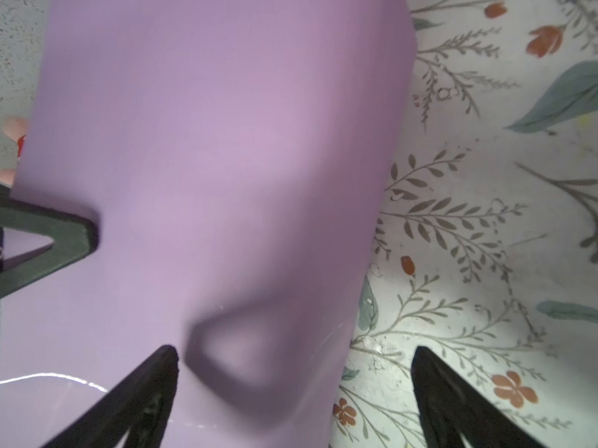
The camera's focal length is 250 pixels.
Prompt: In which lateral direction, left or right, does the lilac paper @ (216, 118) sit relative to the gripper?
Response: left

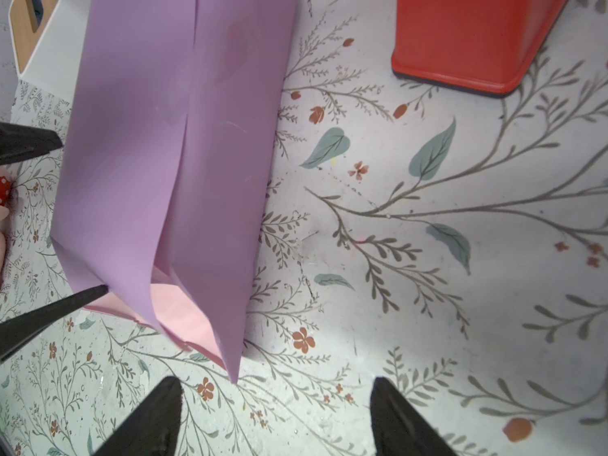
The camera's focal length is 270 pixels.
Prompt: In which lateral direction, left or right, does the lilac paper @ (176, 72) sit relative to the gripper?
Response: left

